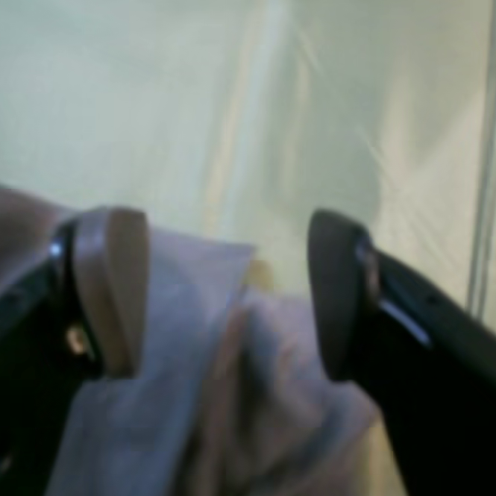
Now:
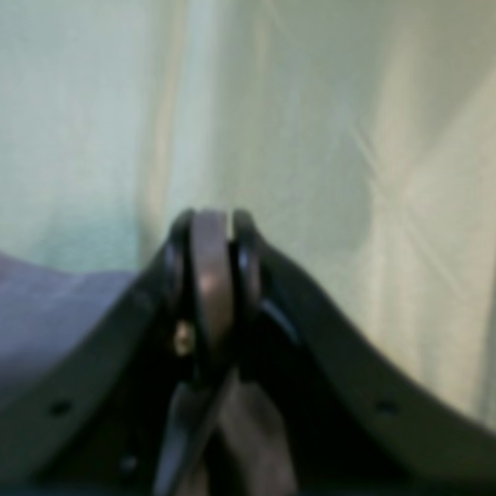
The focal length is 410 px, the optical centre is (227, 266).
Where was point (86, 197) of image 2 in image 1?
[165, 176]
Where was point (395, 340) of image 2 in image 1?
hidden
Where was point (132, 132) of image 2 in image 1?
[203, 132]
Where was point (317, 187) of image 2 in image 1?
[341, 181]
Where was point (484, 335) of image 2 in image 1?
[465, 296]
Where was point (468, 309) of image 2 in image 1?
[452, 276]
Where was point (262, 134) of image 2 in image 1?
[301, 141]
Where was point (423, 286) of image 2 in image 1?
[419, 258]
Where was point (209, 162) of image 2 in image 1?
[261, 158]
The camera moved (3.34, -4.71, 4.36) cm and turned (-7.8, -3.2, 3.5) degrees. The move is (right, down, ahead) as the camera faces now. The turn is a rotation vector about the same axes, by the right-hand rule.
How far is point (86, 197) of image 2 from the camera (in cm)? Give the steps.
Match in image 1: (165, 176)
Lens distortion: small
Without the rotation = (165, 176) rotated by (7.8, 3.2, -3.5) degrees = (179, 120)
Disparity in x = 179 - 86 = 93 px
Pixels from centre = 179 - 227 = -48 px
Depth = (focal length * move right - pixels from centre * move ahead) / disparity = (410 * 3.34 - (-48) * 4.36) / 93 = (1369.4 - (-209.28)) / 93 = 1578.68 / 93 = 17.0 cm
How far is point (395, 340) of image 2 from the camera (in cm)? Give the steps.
Match in image 1: hidden, so can't triangulate
Estimated depth: about 16.0 cm
